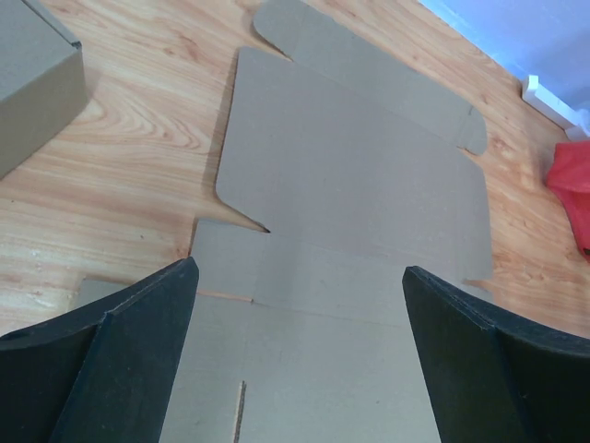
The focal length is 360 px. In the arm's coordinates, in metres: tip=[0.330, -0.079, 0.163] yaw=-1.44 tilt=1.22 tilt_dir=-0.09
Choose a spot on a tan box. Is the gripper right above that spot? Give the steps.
Tan box: at (41, 69)
Going straight down, the gripper lands at: (200, 294)
Offset right in the picture ≈ -0.116 m
Offset up in the picture ≈ 0.103 m
Picture right, in the arm's axes = (cos(yaw), sin(yaw)) = (cos(-1.44), sin(-1.44)) = (0.130, -0.991)
Picture up, in the arm's axes = (-sin(yaw), cos(yaw)) = (0.991, 0.130)
Move = offset right · picture right + offset up · picture up = -0.116 · (0.130, -0.991) + 0.103 · (0.991, 0.130) = (0.087, 0.128) m
New position = tip + move = (0.330, -0.079) + (0.087, 0.128) = (0.417, 0.049) m
Length of the move = √(0.087² + 0.128²) = 0.155 m
Lined up (within 0.02 m)? 0.155 ≥ 0.02, so no
